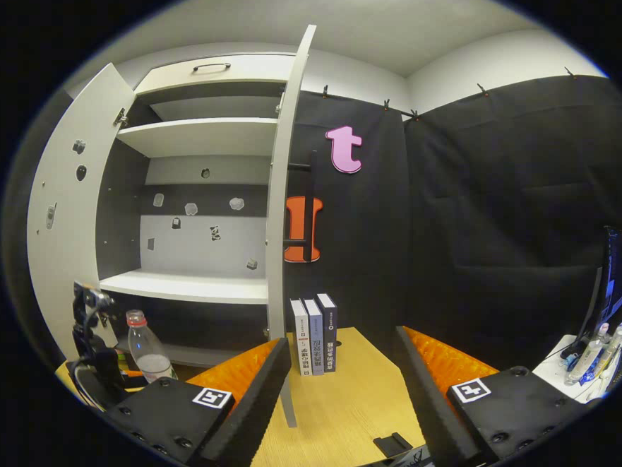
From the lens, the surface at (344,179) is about 957 millimetres away.
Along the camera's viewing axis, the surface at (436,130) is 924 millimetres out.
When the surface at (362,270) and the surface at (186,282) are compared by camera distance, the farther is the surface at (362,270).
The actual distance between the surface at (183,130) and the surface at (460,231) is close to 1074 millimetres.
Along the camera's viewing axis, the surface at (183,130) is 440 millimetres out.
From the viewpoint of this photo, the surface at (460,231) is 817 millimetres away.
